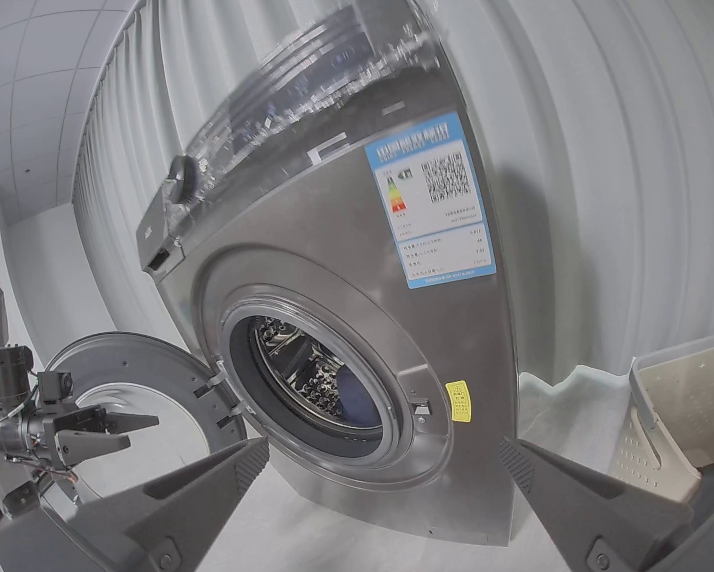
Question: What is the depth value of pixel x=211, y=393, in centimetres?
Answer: About 40.9 centimetres.

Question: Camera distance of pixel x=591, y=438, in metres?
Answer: 0.414 metres.

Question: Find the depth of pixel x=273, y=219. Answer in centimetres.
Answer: Around 22.7 centimetres.

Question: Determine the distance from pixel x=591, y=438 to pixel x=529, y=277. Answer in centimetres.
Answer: Roughly 49.6 centimetres.

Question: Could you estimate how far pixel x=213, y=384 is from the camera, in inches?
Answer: Maybe 16.6 inches.

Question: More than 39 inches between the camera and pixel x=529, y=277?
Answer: no

